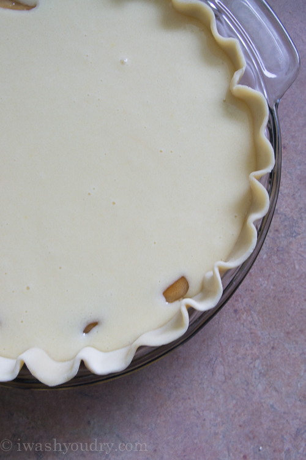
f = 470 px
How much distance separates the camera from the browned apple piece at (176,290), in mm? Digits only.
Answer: 247
